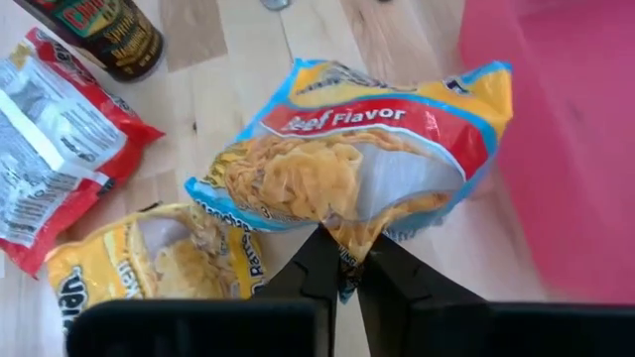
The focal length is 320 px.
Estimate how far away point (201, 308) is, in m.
0.035
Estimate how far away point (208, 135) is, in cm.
21.7
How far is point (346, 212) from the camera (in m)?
0.087
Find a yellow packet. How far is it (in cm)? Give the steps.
Pixel: (166, 253)
Endpoints: (50, 280), (257, 242)
Size in the image = sqrt((257 - 50)^2 + (280 - 242)^2) = 210 px
True size: about 11.4 cm
Distance = focal length * true size / size in the image = 320 * 11.4 / 210 = 17.4 cm
